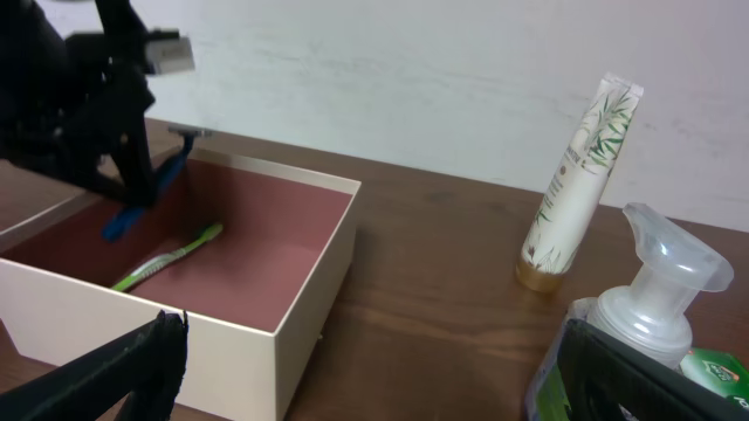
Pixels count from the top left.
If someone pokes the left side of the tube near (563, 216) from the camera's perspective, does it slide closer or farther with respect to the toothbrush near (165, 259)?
farther
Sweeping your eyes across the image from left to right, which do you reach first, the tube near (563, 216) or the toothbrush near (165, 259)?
the toothbrush
